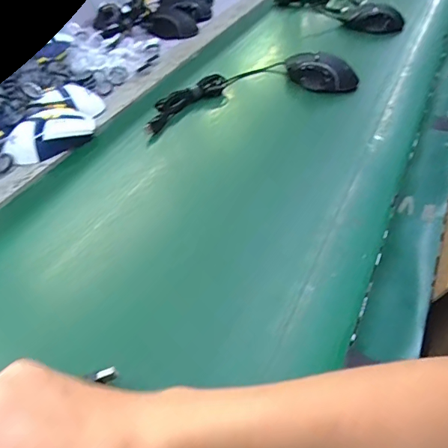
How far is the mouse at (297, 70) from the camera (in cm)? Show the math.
Opposite edges: (148, 121), (357, 75)
True span: about 32.2 cm
Apparent span = sqrt((357 - 148)^2 + (121 - 75)^2) = 214 px
Focal length: about 430 px
Depth = focal length * true span / apparent span = 430 * 32.2 / 214 = 64.7 cm
